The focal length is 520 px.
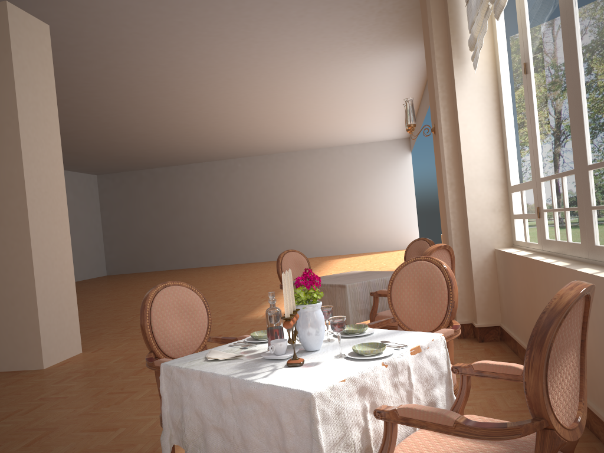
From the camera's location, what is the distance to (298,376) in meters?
1.63

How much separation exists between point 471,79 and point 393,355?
3.42 metres

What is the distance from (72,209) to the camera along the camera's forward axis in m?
19.0

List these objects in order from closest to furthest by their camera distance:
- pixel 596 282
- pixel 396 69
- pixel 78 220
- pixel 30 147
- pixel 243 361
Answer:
pixel 243 361 → pixel 596 282 → pixel 30 147 → pixel 396 69 → pixel 78 220

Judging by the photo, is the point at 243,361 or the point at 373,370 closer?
the point at 373,370

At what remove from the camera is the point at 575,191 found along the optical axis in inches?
115

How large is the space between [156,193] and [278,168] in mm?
4937

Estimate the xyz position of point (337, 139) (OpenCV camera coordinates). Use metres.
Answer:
(1.21, -3.16, 17.70)

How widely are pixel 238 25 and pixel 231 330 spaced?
4141mm

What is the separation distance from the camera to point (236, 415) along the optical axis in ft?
5.54

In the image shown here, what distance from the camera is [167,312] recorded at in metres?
2.54

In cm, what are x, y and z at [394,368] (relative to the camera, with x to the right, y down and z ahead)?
(31, 45, 175)

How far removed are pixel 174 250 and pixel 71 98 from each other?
10924 mm

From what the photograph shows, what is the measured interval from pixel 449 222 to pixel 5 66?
178 inches

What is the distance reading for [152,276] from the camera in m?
17.6

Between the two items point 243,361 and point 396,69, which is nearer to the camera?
point 243,361

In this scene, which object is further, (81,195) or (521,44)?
(81,195)

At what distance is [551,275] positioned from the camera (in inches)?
117

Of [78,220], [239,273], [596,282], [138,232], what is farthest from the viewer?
[138,232]

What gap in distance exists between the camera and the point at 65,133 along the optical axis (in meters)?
12.8

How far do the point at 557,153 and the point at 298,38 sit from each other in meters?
5.61

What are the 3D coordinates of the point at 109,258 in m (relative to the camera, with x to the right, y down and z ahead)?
(-7.65, 1.00, 20.77)

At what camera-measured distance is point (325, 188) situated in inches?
762
